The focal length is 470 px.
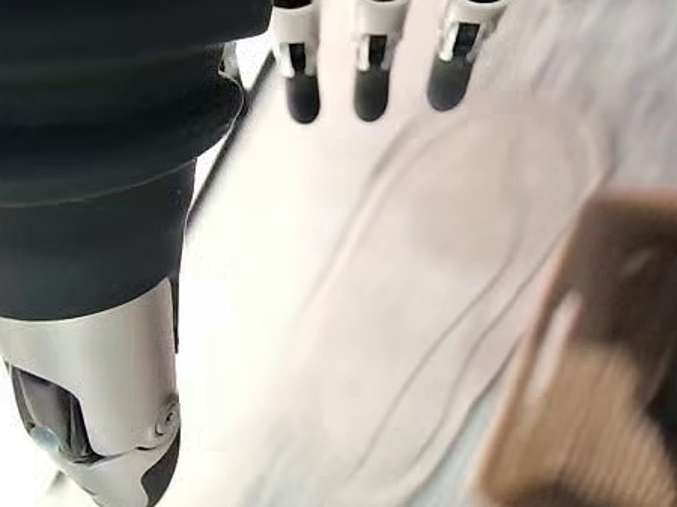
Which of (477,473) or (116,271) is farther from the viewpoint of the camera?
(477,473)

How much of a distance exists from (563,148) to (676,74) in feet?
0.480

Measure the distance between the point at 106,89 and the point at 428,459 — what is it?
71.4 cm

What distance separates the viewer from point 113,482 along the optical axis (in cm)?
7.4

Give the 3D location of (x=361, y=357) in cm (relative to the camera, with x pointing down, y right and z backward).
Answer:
(17.8, 4.0, -83.6)

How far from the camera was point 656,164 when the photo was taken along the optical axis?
592 mm

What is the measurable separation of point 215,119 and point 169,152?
0.011 metres

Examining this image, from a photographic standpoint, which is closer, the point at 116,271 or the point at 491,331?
the point at 116,271

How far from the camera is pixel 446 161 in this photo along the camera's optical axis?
84.1cm

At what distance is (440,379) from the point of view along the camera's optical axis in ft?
2.320

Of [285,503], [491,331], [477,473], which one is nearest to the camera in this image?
[477,473]

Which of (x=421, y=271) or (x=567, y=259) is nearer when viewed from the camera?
(x=567, y=259)

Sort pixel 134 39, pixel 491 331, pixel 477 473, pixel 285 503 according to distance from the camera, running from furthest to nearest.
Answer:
pixel 285 503
pixel 491 331
pixel 477 473
pixel 134 39

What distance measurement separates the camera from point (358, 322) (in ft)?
2.844

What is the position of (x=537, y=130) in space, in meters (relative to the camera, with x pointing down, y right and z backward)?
(-0.186, 0.297, -0.726)

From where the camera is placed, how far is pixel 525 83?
772 mm

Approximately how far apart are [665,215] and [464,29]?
13.27 inches

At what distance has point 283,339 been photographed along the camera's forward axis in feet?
3.348

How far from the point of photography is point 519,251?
2.236ft

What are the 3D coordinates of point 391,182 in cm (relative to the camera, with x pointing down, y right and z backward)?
(-14.1, 10.5, -93.0)

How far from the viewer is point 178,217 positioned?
0.068 m

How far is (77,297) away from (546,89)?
80.9 cm
